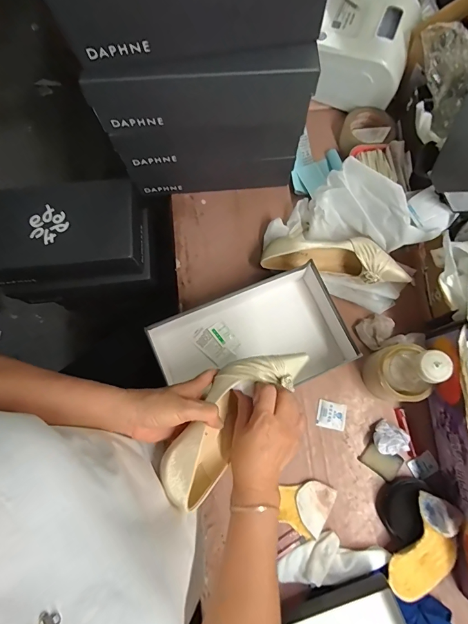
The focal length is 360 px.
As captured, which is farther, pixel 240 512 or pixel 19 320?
pixel 19 320

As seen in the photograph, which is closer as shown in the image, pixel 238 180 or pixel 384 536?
pixel 384 536

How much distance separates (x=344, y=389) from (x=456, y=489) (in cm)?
20.9

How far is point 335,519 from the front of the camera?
0.577 metres

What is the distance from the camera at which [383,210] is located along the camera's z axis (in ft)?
1.895

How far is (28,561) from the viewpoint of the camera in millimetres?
202

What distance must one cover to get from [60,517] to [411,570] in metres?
0.535

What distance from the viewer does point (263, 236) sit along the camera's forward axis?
67.4 centimetres

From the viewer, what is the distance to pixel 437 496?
1.771 feet

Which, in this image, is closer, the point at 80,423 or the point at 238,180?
the point at 80,423

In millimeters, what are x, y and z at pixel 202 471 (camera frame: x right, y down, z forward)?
(-38, 190, 429)

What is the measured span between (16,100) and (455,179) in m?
1.779

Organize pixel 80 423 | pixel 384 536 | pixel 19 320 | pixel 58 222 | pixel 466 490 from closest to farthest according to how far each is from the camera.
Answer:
pixel 80 423, pixel 466 490, pixel 384 536, pixel 58 222, pixel 19 320

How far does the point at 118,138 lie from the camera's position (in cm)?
54.6

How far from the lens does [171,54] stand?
441 millimetres

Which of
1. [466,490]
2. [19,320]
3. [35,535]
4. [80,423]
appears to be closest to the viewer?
[35,535]

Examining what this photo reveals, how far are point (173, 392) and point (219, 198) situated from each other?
0.439 metres

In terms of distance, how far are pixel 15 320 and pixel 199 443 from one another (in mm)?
1189

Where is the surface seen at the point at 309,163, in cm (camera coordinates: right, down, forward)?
(15.3, -30.1, 72.9)

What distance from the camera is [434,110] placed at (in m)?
0.606

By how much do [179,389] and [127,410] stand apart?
61mm

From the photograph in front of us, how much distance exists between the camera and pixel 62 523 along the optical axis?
0.231 metres

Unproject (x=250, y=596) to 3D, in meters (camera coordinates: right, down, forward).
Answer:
(0.015, 0.266, 0.337)
